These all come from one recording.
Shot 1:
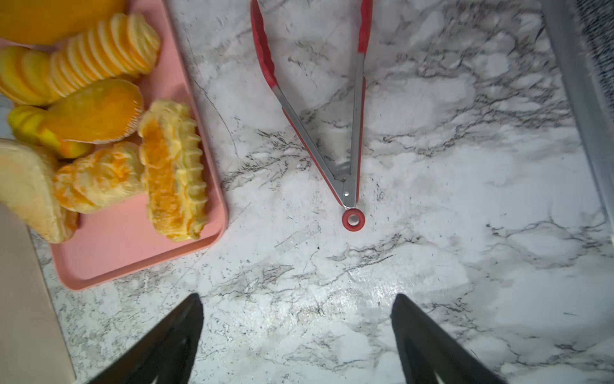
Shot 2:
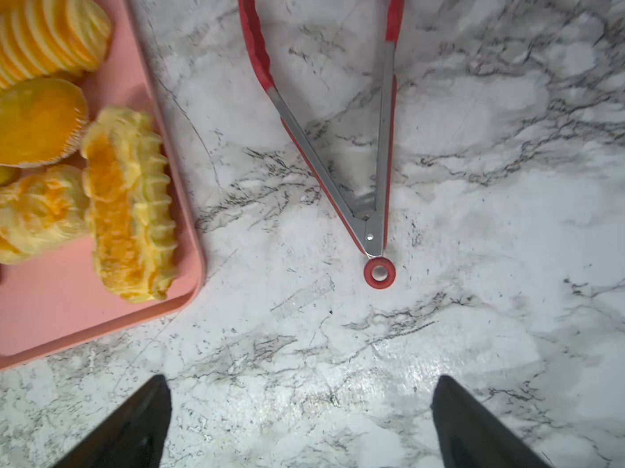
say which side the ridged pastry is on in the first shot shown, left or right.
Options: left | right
left
